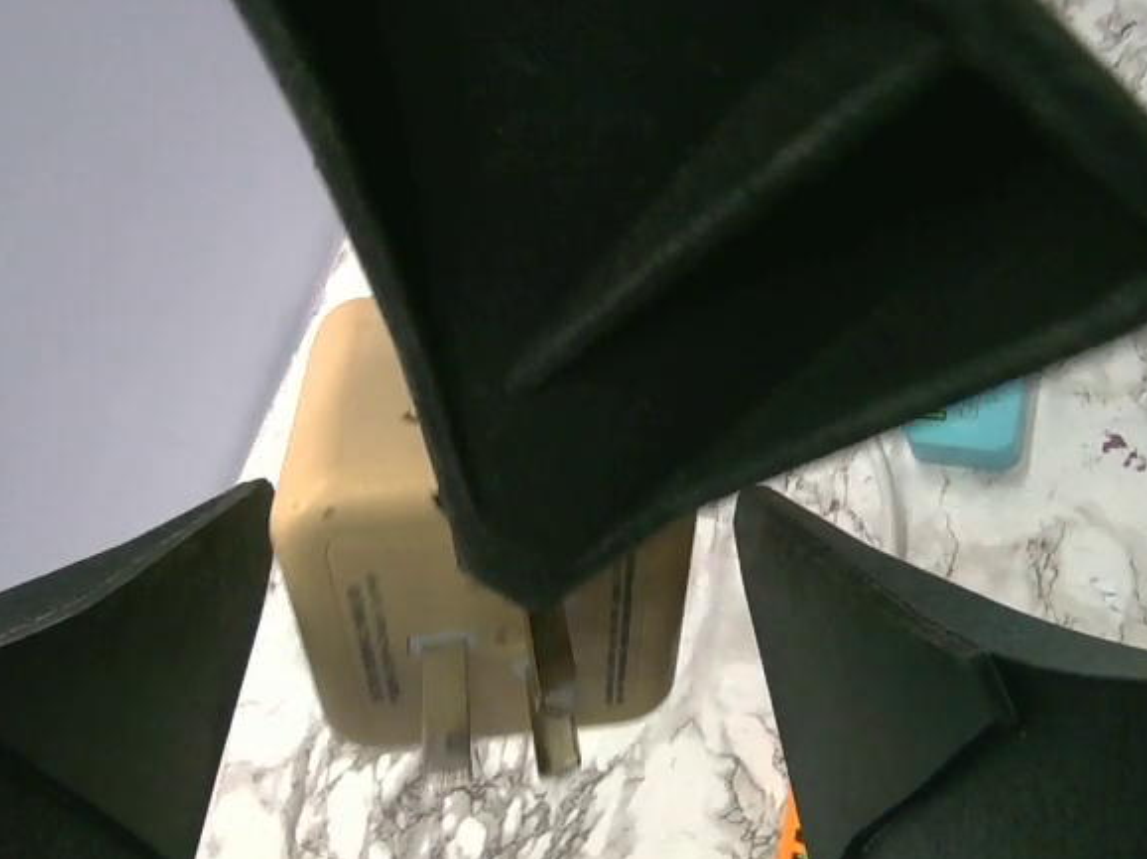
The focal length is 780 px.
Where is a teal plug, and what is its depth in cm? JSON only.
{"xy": [981, 433], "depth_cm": 35.7}
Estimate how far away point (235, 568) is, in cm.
12.9
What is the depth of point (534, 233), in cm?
6.3
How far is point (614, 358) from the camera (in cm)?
7.1
